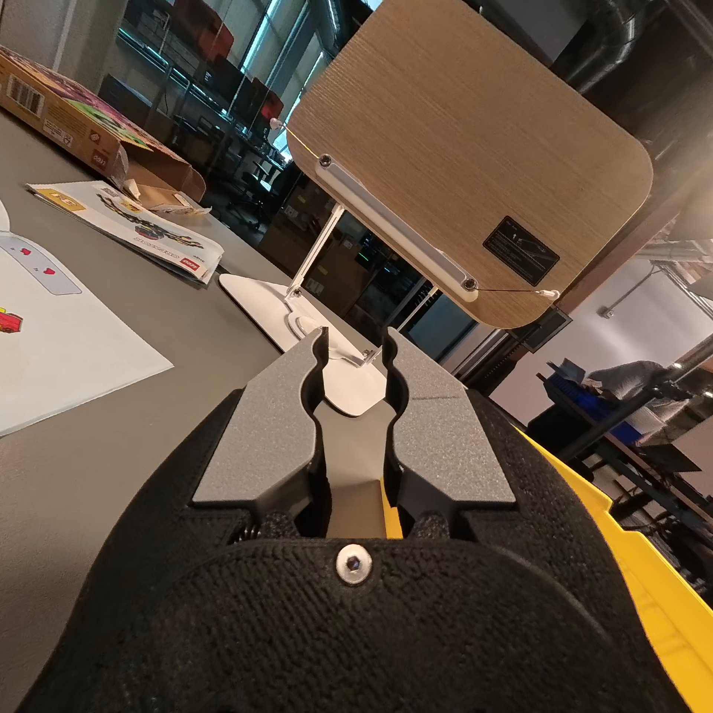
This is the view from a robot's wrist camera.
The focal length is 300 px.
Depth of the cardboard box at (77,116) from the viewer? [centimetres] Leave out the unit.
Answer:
30.6
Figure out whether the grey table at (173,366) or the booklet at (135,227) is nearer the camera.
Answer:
grey table
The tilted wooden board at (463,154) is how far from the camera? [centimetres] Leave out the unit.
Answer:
30.9
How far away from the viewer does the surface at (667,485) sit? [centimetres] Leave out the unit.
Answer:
182.7
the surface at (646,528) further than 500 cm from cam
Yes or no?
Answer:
No
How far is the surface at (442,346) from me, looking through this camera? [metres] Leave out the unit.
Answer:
4.266
